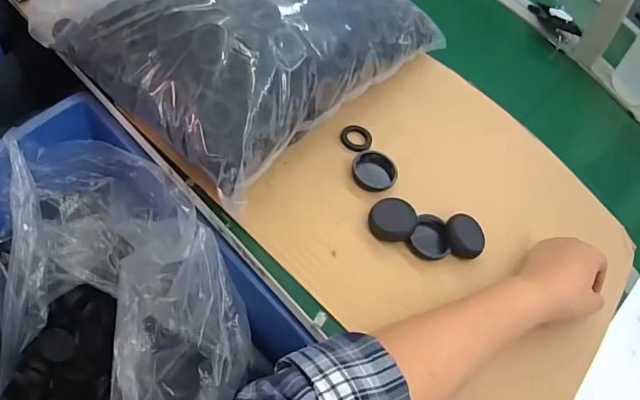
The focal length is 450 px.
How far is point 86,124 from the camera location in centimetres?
48.7

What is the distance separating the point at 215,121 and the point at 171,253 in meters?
0.117

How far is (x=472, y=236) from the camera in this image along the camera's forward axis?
39.7cm

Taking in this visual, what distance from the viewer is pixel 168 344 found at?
1.227 feet

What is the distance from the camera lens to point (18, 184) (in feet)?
1.243

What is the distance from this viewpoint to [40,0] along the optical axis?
0.430 m

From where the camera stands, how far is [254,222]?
37.9 centimetres

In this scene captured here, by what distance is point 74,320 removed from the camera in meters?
0.459

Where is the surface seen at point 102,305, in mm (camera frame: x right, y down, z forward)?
(-252, 121, 473)

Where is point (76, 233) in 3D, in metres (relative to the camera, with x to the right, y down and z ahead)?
(-0.278, 0.034, 0.464)

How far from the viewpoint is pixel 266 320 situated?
1.291 feet

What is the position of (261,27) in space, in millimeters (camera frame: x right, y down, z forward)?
(-43, -141, 348)

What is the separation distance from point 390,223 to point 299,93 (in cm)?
13.4

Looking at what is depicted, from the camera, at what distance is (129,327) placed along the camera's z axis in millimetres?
404
